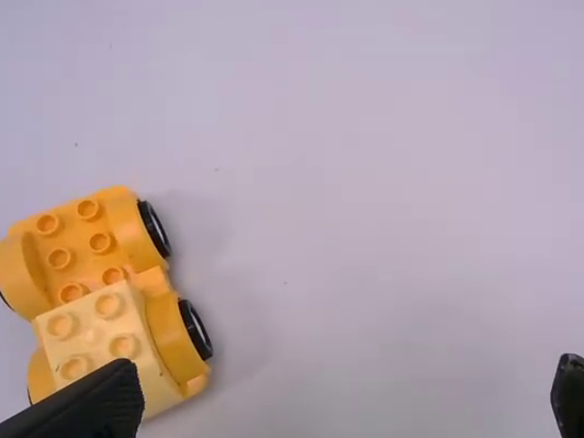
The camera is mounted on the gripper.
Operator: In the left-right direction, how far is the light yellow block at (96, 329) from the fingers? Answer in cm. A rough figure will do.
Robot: Probably 9 centimeters left.
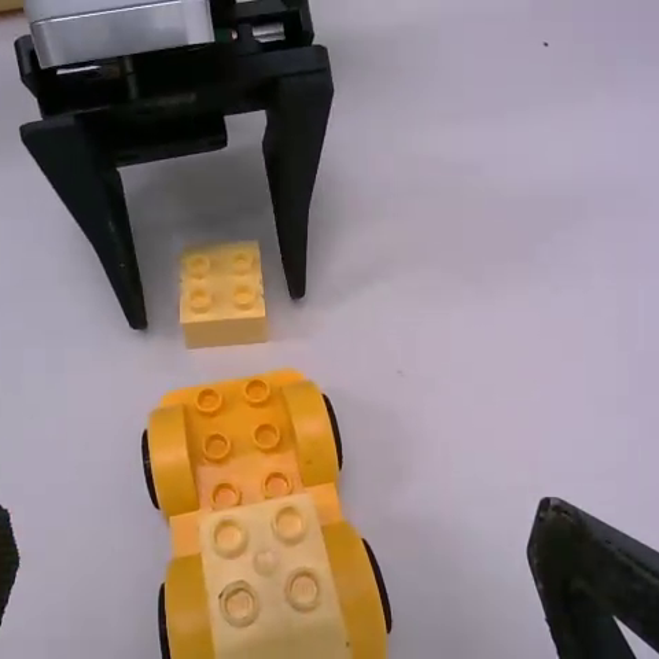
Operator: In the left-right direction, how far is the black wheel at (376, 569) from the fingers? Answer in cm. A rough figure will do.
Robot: Probably 3 centimeters right.
